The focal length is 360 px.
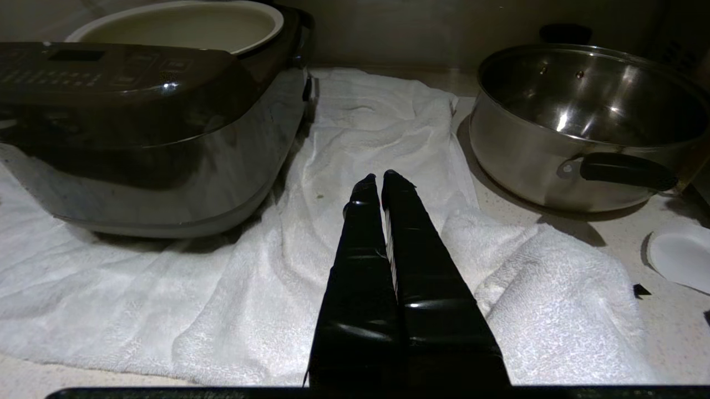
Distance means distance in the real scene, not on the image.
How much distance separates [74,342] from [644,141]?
2.164 feet

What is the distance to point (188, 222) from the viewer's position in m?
0.33

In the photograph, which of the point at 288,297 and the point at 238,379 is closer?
the point at 238,379

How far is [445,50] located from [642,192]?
0.38 meters

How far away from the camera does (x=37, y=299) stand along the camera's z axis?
341 mm

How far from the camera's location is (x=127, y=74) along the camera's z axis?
26.3 cm

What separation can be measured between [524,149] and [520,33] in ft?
0.98

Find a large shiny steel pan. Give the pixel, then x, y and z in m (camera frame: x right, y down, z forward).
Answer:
(588, 122), at (0.326, -0.111, 0.494)

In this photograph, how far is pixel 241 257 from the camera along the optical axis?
0.36m

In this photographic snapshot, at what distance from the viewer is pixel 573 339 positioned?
24.9 centimetres

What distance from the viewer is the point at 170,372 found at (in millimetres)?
296

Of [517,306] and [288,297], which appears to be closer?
[517,306]

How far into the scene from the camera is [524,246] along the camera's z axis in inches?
12.47

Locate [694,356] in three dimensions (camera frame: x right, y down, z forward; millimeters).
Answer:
(300, 136, 314)

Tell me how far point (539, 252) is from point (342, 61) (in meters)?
0.49

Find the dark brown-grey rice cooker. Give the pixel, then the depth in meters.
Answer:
(144, 139), 0.266 meters

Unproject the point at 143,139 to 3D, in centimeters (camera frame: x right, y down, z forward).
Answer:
(-15.6, -4.7, 26.6)

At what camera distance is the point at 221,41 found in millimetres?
509

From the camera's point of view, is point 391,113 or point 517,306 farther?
point 391,113
